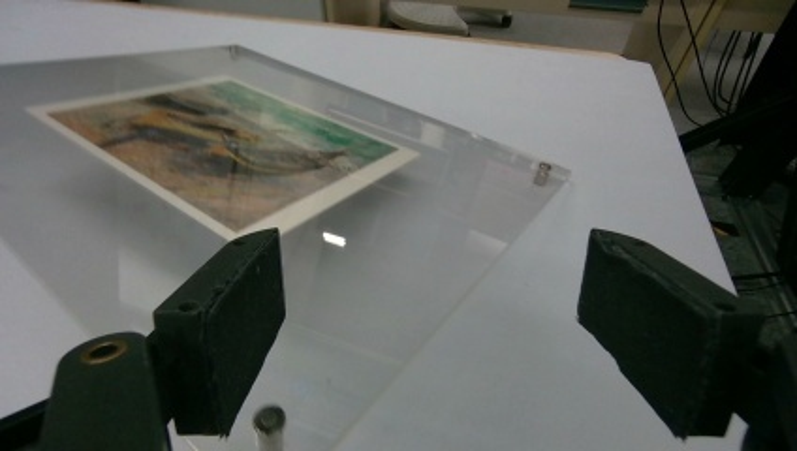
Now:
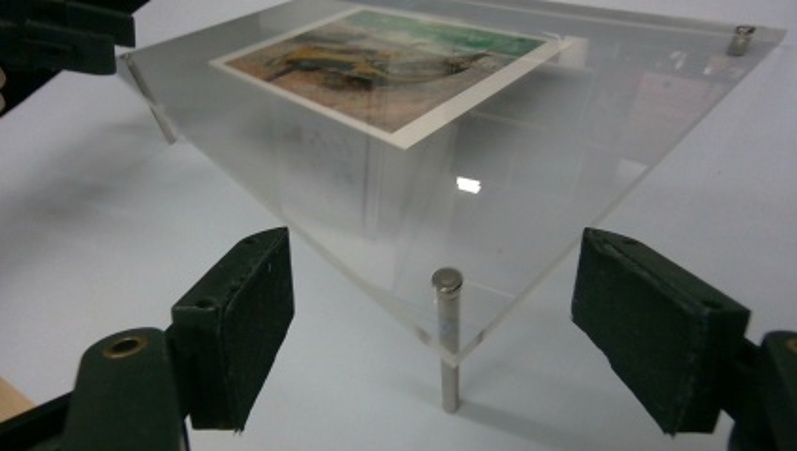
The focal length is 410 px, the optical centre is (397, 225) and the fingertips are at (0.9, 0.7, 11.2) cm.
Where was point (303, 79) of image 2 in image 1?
[146, 152]
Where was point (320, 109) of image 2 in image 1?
[159, 192]
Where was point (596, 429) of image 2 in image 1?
out of view
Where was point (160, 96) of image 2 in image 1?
out of view
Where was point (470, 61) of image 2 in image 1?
[328, 158]
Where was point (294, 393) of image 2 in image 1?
out of view
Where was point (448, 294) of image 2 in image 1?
[268, 436]
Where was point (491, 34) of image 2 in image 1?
[350, 132]
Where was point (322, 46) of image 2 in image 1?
[177, 114]
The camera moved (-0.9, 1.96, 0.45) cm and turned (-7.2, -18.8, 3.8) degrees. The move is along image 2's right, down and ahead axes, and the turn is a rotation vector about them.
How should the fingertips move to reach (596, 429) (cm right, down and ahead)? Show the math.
Same point in image 1: out of view, so can't triangulate
Depth: about 12.8 cm
Right of the camera: about 6.3 cm
Down from the camera: about 6.5 cm
From the fingertips = (right, down, depth) - fingertips = (6.3, 6.5, 12.8) - (0.9, 0.7, 11.2) = (5.4, 5.8, 1.6) cm
Between the fingers? no
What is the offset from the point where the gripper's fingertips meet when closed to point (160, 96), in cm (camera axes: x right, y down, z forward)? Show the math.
Same point in image 1: out of view, so can't triangulate
Depth: about 24.1 cm
Right of the camera: about -14.1 cm
Down from the camera: about -7.6 cm
From the fingertips = (right, down, depth) - fingertips = (-14.1, -7.6, 24.1) - (0.9, 0.7, 11.2) = (-15.0, -8.3, 12.9) cm
Between the fingers? no
